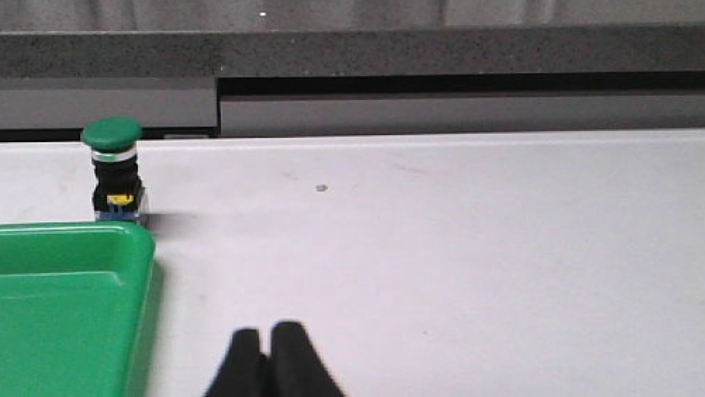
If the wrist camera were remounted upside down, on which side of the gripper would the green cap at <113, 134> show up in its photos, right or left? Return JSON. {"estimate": "right"}
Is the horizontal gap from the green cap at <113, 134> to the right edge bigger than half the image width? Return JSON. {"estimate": "yes"}
